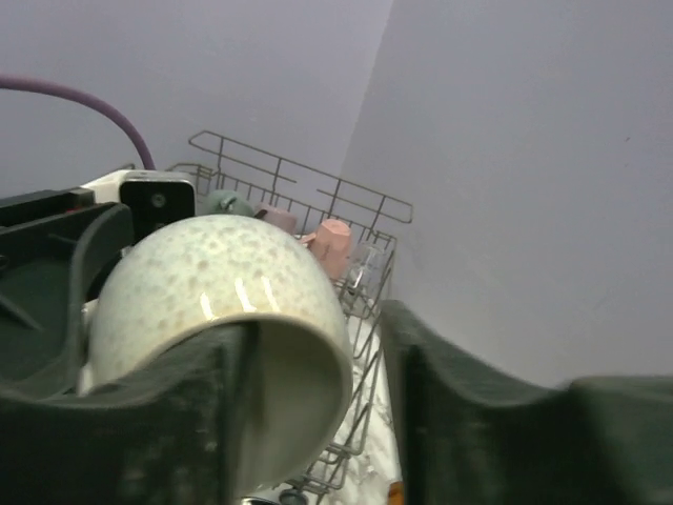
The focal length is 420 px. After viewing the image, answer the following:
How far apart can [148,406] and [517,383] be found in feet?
0.204

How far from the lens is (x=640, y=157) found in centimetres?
46.0

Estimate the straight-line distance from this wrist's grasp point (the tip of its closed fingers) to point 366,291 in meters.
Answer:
0.676

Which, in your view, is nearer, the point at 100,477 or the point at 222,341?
the point at 100,477

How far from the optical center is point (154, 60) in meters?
0.724

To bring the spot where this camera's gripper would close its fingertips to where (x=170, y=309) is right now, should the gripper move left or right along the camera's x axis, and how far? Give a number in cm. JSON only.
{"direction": "left", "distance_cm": 4.0}

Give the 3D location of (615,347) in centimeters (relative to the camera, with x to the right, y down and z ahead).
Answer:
(32.3, 10.9, 47.8)

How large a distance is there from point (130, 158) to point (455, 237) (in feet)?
2.074

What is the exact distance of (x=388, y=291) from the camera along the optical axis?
0.855m

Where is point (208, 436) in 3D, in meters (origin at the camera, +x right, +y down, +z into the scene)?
(-0.028, 0.039, 0.089)

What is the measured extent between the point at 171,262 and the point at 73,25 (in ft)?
2.429

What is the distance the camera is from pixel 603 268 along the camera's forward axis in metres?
0.492

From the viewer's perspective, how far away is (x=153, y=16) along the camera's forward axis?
687mm

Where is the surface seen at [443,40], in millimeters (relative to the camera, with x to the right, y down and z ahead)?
(186, -380, 731)

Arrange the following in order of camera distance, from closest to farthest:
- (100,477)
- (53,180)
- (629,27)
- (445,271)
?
1. (100,477)
2. (629,27)
3. (445,271)
4. (53,180)

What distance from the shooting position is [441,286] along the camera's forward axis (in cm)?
72.7

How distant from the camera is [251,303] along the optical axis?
118 mm

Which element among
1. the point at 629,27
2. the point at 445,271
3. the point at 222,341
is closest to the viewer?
the point at 222,341

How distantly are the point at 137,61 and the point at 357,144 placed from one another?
0.475m

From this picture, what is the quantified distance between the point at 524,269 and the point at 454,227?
0.489 feet

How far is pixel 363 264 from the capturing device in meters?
0.777

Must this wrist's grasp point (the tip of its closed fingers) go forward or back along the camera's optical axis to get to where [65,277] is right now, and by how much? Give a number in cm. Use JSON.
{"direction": "forward", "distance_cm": 2.0}

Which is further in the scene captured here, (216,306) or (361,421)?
(361,421)

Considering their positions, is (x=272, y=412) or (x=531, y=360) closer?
(x=272, y=412)

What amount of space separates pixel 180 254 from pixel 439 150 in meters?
0.674

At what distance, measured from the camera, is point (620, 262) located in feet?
1.560

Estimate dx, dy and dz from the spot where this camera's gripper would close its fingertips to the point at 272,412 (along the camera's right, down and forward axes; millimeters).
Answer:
(-18, 41, 4)
